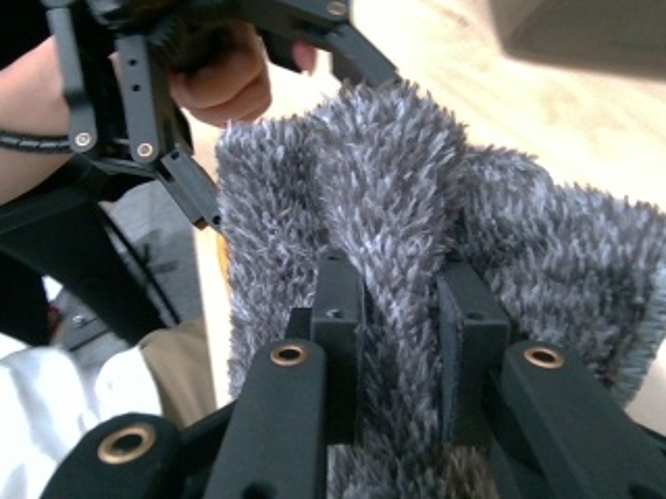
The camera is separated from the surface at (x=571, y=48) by 29.5 cm.
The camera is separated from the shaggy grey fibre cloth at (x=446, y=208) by 8.9 cm.
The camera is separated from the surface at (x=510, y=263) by 9.5 cm.
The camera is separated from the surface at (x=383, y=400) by 8.5 cm.
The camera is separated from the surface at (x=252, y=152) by 9.9 cm.
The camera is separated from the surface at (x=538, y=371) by 6.5 cm.
